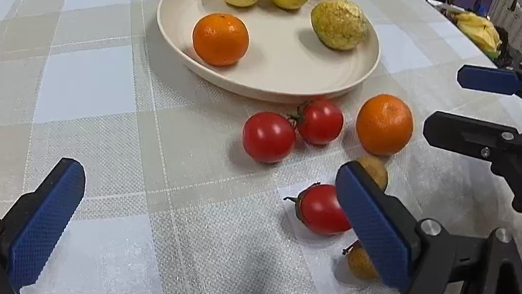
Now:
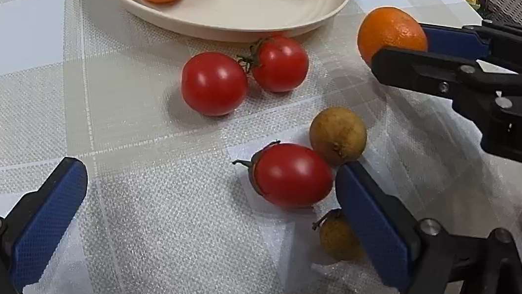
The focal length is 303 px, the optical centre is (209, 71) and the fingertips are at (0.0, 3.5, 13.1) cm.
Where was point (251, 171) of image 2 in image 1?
[298, 206]
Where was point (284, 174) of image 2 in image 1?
[323, 208]
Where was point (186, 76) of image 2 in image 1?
[247, 131]
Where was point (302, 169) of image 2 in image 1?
[336, 204]
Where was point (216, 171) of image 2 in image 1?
[268, 206]
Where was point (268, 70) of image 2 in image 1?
[311, 127]
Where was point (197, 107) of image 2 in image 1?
[254, 155]
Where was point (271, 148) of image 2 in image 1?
[313, 188]
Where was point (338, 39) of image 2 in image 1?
[367, 98]
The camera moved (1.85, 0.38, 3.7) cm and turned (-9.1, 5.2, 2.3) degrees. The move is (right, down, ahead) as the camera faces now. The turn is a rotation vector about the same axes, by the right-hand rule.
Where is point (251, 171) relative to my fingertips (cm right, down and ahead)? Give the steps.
In image 1: (298, 206)
Lens distortion: too large to triangulate
Depth by eye: about 12.3 cm
Right of the camera: about 1.8 cm
Down from the camera: about 4.3 cm
From the fingertips = (right, down, depth) - fingertips = (1.8, 4.3, 12.3) - (0.0, 3.5, 13.1) = (1.8, 0.8, -0.8) cm
If I closed now, would that point be between the fingertips? yes
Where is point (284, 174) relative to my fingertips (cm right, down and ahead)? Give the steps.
In image 1: (323, 208)
Lens distortion: too large to triangulate
Depth by eye: about 11.1 cm
Right of the camera: about 3.0 cm
Down from the camera: about 4.0 cm
From the fingertips = (right, down, depth) - fingertips = (3.0, 4.0, 11.1) - (0.0, 3.5, 13.1) = (3.0, 0.5, -2.0) cm
If I closed now, would that point be between the fingertips? maybe
